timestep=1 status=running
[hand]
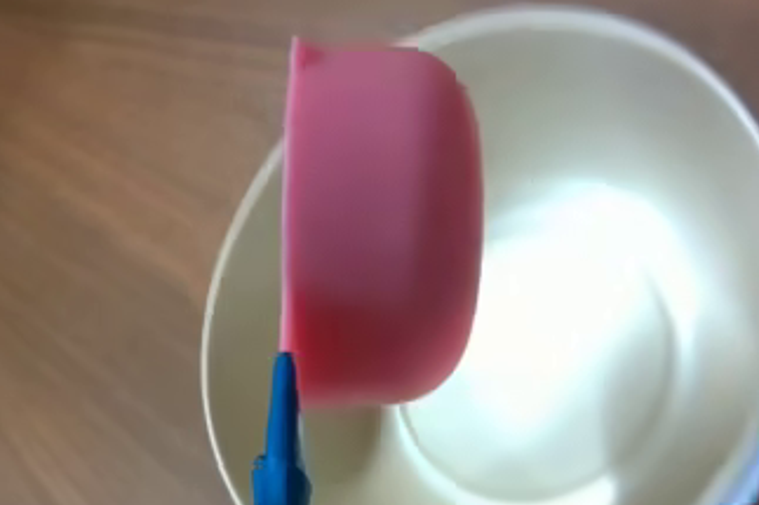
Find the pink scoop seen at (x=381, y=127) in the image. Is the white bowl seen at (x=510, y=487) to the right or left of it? Right.
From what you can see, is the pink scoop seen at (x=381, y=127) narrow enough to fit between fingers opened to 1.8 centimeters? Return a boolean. False
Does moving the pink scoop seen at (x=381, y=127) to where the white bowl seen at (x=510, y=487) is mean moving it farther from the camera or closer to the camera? Farther.
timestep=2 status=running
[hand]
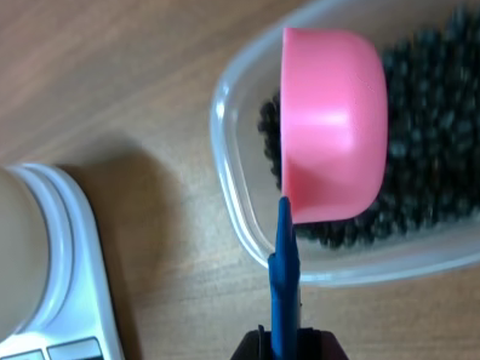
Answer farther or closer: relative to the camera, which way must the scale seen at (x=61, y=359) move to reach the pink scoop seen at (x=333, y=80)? Closer.
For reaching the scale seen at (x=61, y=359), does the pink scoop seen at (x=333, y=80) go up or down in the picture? Down.
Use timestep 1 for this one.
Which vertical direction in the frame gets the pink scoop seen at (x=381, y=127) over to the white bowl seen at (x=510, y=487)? Down.
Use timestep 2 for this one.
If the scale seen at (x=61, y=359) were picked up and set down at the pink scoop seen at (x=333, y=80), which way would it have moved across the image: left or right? Right.
